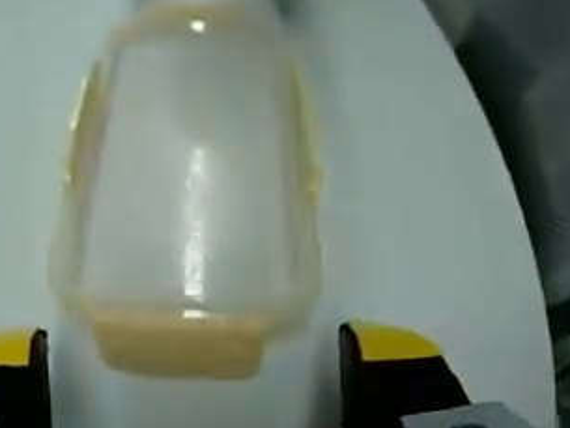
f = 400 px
Tell me the distance from the camera to the point at column 488, row 384. (Unit: centimeters) Format: JSON
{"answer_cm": 16.7}

Give the 3D distance separating the point at column 238, row 230 and the point at column 488, row 384. (Unit: centimeters) Format: JSON
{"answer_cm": 14.9}

How far would I have to move to get from the point at column 225, row 307 to the point at column 316, row 86 in a straight line in centimeters? Format: JSON
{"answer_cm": 13.3}

The point at column 99, row 253 or the point at column 316, row 86, farther from camera? Format: JSON
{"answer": "point at column 316, row 86"}

Quick one: depth of the point at column 225, row 307 in centimeters? Format: JSON
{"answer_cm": 16.0}

Range to the point at column 412, row 55 in centimeters? Format: JSON
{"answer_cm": 25.1}

Less than 10 cm from the camera: is that where the point at column 238, row 230 is? Format: JSON
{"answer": false}

Along the viewing direction, how far away is the point at column 135, row 116 in centimeters? Format: JSON
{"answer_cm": 18.9}

